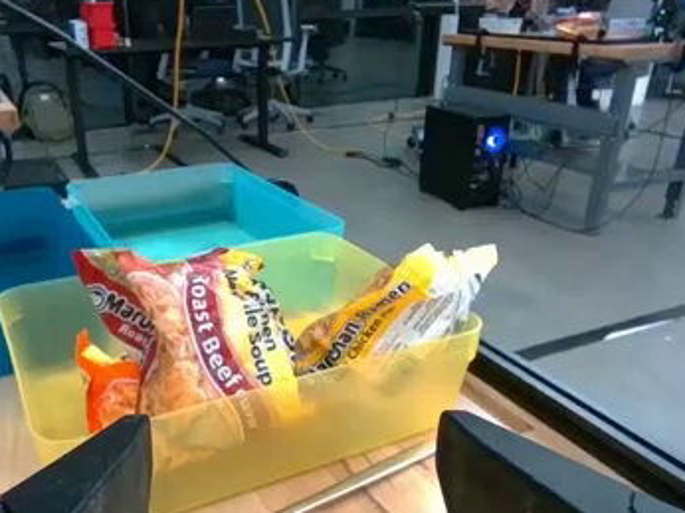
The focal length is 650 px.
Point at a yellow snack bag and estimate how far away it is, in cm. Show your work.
Position in the image: (412, 306)
Opposite edges: (377, 278), (417, 344)
Apparent size = √((417 − 377)² + (344 − 278)²) = 77 px
Physical size ≈ 4.1 cm
Depth = focal length × physical size ÷ apparent size = 650 × 4.1 ÷ 77 = 34.6 cm
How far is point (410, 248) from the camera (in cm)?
285.9
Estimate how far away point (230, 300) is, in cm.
31.8
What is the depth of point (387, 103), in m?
5.280
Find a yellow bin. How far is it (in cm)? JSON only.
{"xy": [377, 401], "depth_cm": 34.6}
